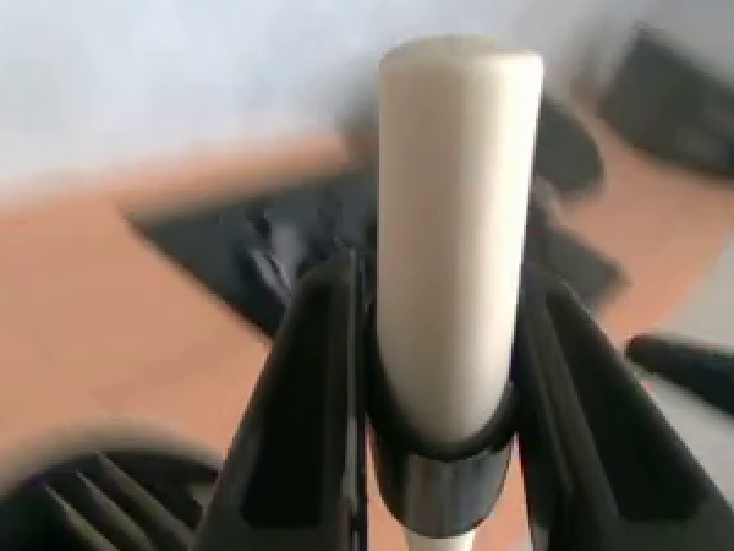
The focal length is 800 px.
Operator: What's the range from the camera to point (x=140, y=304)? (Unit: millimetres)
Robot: 783
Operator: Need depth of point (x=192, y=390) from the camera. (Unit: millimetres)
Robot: 713
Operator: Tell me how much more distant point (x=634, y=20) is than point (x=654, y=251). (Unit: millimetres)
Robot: 586
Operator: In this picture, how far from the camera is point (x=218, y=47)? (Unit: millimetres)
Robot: 927
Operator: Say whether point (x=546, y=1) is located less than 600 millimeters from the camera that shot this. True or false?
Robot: false
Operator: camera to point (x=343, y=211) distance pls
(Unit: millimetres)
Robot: 1069
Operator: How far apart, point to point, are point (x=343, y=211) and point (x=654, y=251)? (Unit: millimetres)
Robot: 614
